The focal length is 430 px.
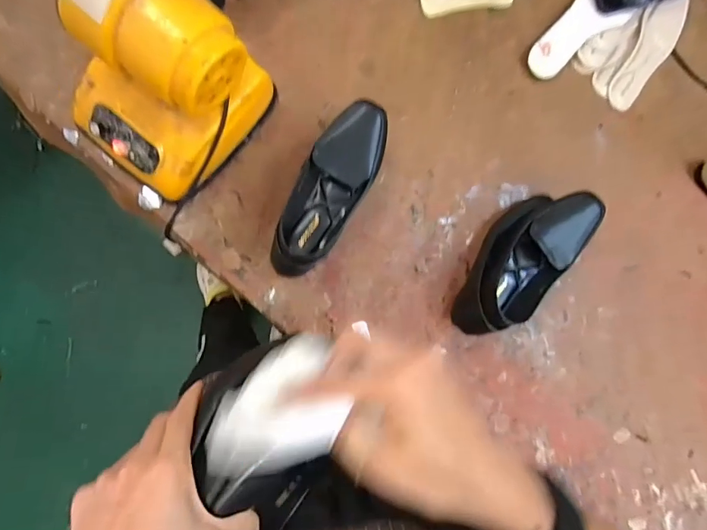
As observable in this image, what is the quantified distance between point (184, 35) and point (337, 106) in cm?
25.7

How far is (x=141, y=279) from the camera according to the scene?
1.23 meters

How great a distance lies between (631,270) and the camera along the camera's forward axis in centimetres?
68.9

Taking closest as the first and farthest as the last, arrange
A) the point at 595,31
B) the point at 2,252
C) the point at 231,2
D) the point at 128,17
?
1. the point at 128,17
2. the point at 231,2
3. the point at 595,31
4. the point at 2,252

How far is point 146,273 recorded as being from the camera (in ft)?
4.03

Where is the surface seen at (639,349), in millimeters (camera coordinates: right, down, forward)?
(436, 130, 676)

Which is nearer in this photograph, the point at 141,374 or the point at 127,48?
the point at 127,48

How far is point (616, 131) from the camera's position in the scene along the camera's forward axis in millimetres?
690

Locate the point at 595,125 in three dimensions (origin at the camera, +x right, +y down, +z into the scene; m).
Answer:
(0.374, -0.217, 0.687)

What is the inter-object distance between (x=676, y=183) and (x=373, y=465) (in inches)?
28.87

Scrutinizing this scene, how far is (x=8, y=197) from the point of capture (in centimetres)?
118.2

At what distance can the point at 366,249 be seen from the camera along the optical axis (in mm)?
626

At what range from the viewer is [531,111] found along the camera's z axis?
0.67 m

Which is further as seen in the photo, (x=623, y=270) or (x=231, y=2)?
(x=623, y=270)

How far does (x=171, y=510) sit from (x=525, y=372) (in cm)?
53.8

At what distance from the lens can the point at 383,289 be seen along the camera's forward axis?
2.059 feet

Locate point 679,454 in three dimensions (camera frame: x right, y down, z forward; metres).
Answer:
(0.503, 0.294, 0.684)

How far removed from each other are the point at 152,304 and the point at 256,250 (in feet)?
2.58

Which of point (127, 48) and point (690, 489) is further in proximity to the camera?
point (690, 489)

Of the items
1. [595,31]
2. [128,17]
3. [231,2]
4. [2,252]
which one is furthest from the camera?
[2,252]

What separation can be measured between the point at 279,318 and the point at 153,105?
31.0cm

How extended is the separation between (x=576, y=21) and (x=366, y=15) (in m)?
0.32

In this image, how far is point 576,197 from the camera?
0.61m
